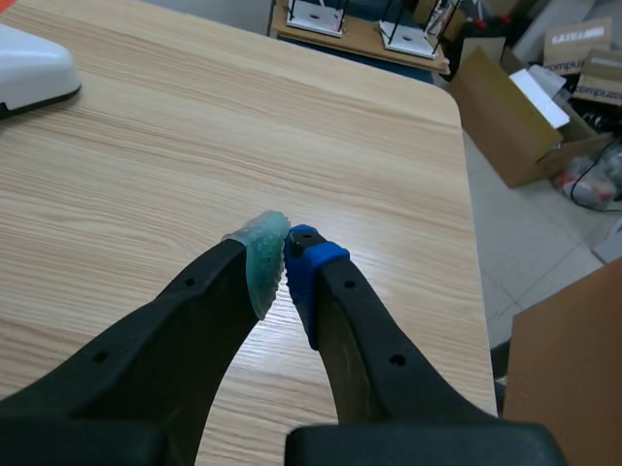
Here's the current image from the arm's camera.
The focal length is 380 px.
[request] delta depth the point at [459, 41] vs the point at [394, 43]?
[reply] 62.6 centimeters
[request] The point at [408, 136] from the point at [295, 330], distance?
[reply] 26.8 centimeters
[request] How far off is the point at [151, 121] from whoever took this picture?
[reply] 36.2 centimeters
